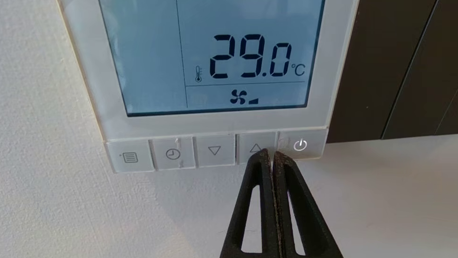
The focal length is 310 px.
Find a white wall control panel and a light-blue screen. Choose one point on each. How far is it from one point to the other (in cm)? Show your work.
White wall control panel: pixel (222, 124), depth ≈ 11.6 cm
Light-blue screen: pixel (218, 53), depth ≈ 9.9 cm
Difference in the image plane ≈ 2.0 cm
Depth difference = 11.6 - 9.9 = 1.7 cm
Straight-line distance = sqrt(difference in the image plane^2 + depth difference^2) = sqrt(2.0^2 + 1.7^2) = 2.6 cm
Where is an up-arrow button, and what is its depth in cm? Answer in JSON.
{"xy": [254, 148], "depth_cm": 12.5}
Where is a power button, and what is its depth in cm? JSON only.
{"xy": [301, 144], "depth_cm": 12.7}
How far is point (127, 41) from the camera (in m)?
0.092
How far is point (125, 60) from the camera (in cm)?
9.5
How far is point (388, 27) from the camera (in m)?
0.109
